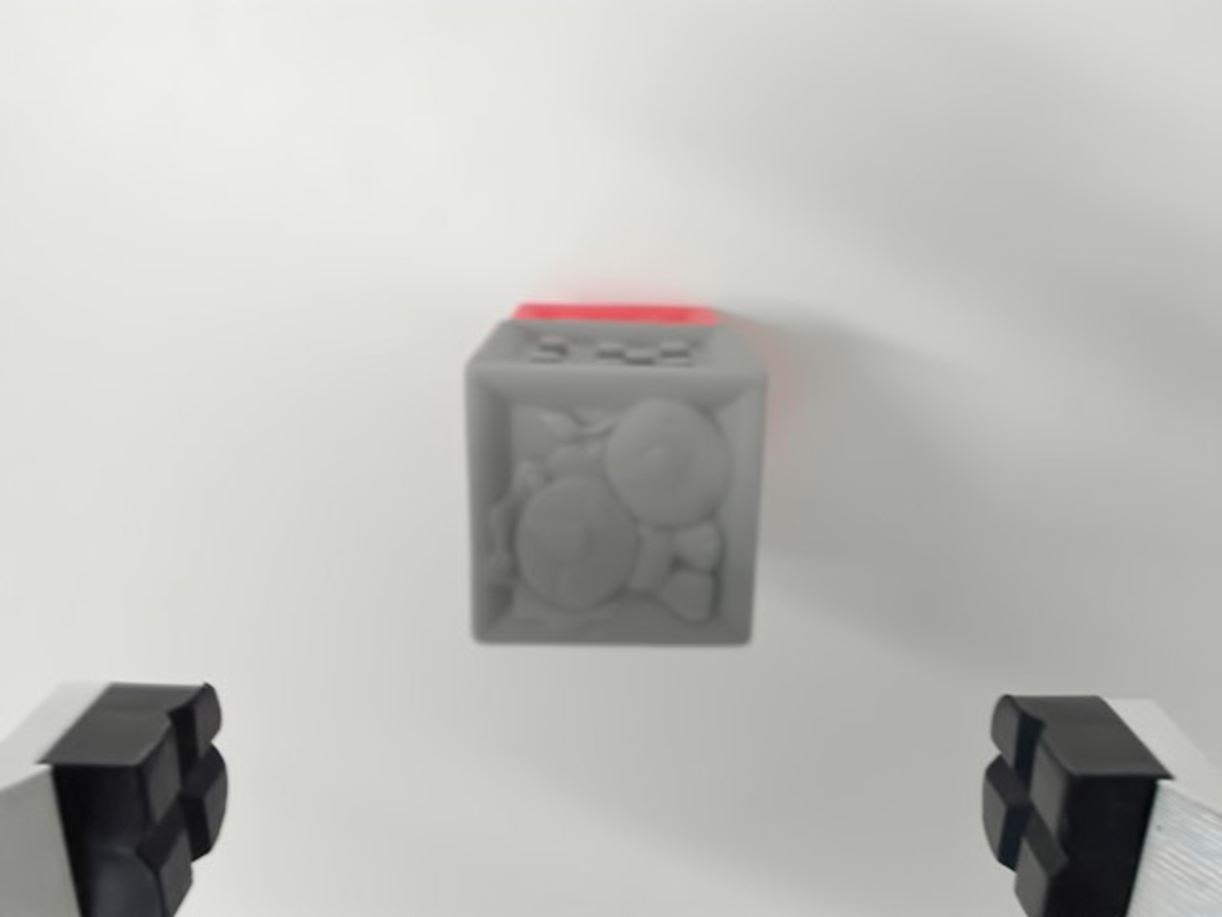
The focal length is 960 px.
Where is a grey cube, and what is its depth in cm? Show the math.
Pixel: (617, 430)
Edges: (471, 480), (759, 484)
Span in pixels = √((759 − 471)² + (484 − 480)²) = 288 px
True span ≈ 5.3 cm
Depth = focal length × true span ÷ span in pixels = 960 × 5.3 ÷ 288 = 17.7 cm
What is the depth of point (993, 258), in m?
0.271
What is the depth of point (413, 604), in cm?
30.1
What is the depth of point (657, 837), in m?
0.324
